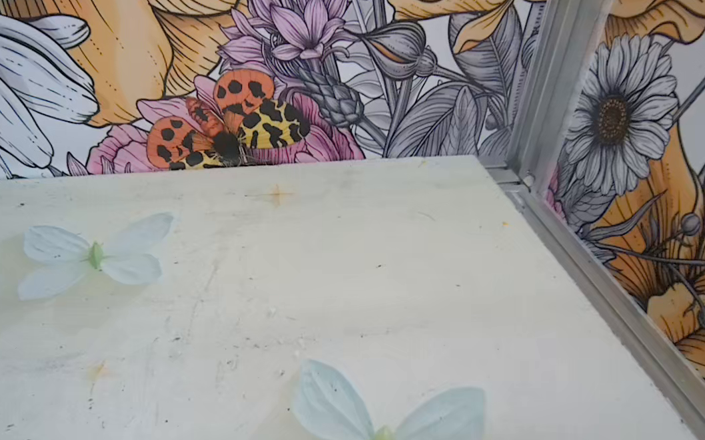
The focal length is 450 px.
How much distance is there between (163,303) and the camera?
28.1cm

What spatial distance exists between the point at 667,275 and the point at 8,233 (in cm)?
49.8

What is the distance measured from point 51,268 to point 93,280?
0.034 meters

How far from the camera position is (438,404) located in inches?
8.99

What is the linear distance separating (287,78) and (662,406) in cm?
36.7

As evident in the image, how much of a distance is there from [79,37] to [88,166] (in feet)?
0.350

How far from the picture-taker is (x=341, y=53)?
0.425 metres

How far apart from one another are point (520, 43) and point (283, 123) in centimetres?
23.6

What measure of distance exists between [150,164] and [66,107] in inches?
3.02

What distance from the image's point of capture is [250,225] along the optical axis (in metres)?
0.352

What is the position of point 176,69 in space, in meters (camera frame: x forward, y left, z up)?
(0.406, 0.151, 0.117)

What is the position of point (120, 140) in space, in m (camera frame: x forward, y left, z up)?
(0.427, 0.214, 0.065)

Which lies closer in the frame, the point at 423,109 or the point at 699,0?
the point at 699,0

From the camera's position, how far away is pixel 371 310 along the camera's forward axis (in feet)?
0.927

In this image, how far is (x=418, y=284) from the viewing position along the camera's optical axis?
1.000 ft

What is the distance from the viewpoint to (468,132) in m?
0.490

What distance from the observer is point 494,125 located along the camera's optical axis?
48.9 centimetres

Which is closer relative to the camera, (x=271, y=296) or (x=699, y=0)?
(x=271, y=296)

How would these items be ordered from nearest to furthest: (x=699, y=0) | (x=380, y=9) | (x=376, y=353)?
(x=376, y=353)
(x=699, y=0)
(x=380, y=9)

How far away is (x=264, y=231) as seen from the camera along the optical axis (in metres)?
0.346

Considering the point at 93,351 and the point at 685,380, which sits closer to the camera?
the point at 93,351

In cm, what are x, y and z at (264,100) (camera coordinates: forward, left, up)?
(43.3, 8.2, 9.9)

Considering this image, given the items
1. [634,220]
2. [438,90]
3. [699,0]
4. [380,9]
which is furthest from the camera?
[438,90]
